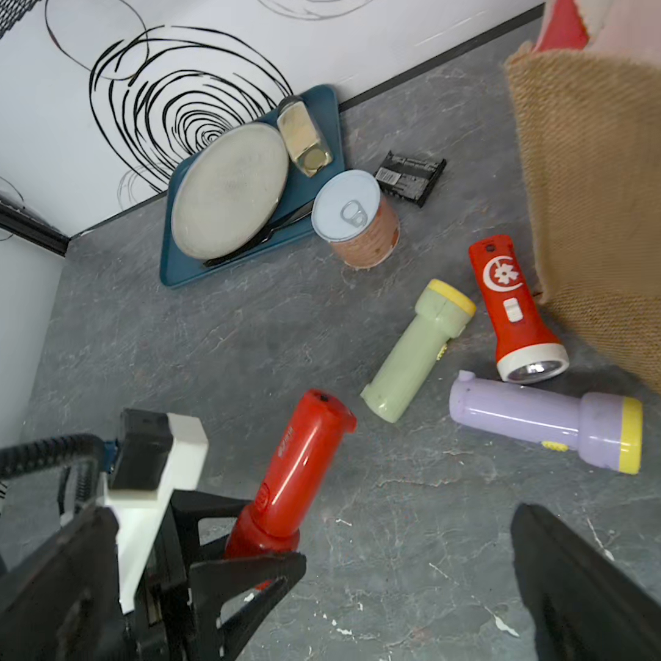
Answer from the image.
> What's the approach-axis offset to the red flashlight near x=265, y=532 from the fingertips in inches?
4.3 in.
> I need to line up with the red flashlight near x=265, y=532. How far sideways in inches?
Left: 1.4 in.
